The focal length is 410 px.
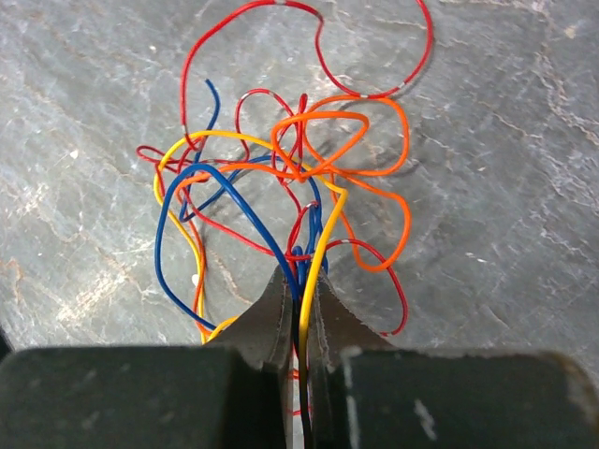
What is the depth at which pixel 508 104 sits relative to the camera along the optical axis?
14.1 cm

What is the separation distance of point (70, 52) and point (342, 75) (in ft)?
0.483

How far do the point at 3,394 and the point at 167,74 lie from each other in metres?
0.184

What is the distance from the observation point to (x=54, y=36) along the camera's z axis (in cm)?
21.2

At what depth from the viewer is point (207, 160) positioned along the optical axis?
0.188 meters

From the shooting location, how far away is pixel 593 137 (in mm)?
133

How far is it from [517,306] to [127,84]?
20.0 cm

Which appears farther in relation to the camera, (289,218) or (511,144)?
(289,218)

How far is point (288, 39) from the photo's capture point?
0.167 meters

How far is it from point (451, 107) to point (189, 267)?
13.9 cm

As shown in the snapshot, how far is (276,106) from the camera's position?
17.3 cm

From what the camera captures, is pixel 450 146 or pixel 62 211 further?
pixel 62 211

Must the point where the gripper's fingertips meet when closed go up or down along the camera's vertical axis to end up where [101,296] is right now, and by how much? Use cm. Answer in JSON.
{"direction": "down", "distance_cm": 2.3}

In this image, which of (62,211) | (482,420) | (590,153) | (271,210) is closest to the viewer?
(482,420)

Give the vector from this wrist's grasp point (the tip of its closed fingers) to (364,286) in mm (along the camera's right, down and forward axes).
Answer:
(27, 9, 20)

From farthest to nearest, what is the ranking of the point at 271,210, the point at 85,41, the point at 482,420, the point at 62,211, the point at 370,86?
the point at 62,211, the point at 85,41, the point at 271,210, the point at 370,86, the point at 482,420

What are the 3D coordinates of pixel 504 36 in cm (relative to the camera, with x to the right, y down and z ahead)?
(7.1, -6.5, 13.9)

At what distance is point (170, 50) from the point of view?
0.188 metres

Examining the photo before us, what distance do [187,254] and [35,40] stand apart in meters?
0.145

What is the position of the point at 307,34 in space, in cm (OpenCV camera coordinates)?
(0.3, -7.7, 16.4)

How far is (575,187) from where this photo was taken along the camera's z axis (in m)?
0.137

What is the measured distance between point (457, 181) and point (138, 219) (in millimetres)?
153

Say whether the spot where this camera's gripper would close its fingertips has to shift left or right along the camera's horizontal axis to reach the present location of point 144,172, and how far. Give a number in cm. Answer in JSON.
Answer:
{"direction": "left", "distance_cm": 7.8}

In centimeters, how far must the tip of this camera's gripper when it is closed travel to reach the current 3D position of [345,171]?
4.6

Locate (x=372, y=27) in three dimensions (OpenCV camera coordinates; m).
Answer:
(0.028, -0.076, 0.154)

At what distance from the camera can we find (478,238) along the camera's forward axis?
5.93 inches
